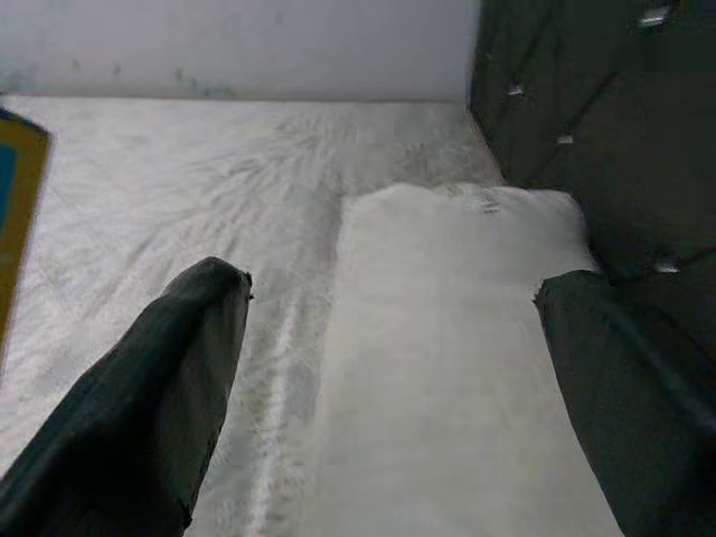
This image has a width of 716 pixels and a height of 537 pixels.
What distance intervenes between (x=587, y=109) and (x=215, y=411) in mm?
637

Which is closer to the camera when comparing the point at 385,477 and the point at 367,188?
the point at 385,477

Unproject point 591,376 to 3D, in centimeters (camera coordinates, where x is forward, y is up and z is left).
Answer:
(8.3, -2.0, -4.2)

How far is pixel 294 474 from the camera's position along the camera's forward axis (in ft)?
1.510

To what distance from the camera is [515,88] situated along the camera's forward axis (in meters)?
0.869

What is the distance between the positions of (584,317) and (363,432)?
294 mm

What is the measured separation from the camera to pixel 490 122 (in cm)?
103.3

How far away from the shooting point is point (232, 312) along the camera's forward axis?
0.090m

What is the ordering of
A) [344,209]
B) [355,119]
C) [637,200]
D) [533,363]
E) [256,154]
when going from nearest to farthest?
[533,363]
[637,200]
[344,209]
[256,154]
[355,119]

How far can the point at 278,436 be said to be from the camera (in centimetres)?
49.3

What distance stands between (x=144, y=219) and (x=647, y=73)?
0.770 metres

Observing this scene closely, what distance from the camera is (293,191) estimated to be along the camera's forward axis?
0.904 m

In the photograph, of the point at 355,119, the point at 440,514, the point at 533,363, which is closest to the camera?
the point at 440,514

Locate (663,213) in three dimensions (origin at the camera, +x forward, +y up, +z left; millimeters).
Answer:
(431, 49, -289)

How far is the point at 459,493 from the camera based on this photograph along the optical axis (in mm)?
291

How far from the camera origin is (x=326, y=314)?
2.101 feet

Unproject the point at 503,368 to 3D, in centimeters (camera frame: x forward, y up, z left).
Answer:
(35.0, -7.9, -11.2)

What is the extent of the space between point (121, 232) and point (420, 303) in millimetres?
597

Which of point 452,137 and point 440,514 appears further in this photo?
point 452,137

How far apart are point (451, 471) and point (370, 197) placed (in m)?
0.453

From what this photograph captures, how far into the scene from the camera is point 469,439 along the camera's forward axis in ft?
1.028

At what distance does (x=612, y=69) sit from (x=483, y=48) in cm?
65.1
